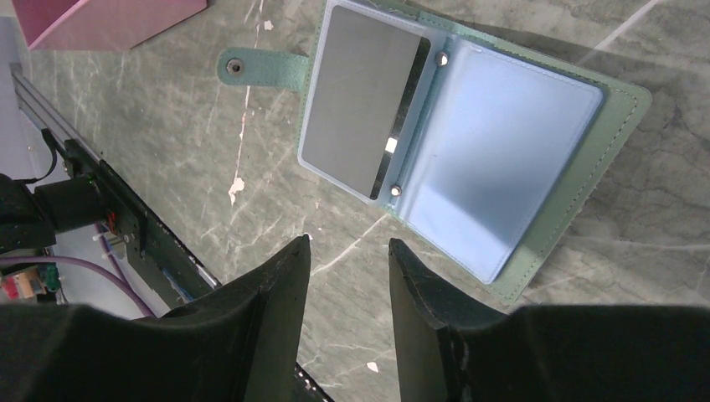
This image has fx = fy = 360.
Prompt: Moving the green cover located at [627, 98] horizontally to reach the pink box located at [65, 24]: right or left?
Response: Left.

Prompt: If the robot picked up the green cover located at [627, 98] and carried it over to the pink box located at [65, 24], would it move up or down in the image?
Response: Up.

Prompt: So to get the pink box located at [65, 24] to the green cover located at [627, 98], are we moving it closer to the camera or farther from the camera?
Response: Closer.

